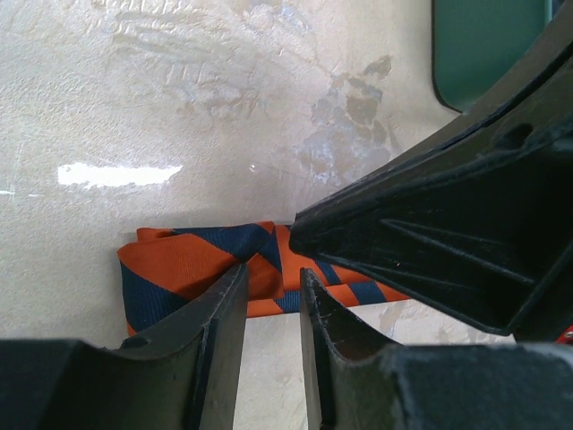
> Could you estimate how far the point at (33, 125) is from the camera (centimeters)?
I'd say 12.8 centimeters.
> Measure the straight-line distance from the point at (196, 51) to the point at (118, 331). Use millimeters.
I'd say 131 millimeters.
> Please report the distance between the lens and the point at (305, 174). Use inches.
Depth: 8.0 inches.
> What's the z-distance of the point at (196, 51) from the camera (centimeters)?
It's roughly 16.6 centimeters from the lens.
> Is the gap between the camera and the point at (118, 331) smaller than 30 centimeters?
yes
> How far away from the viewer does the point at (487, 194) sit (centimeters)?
It's about 10.0 centimeters away.
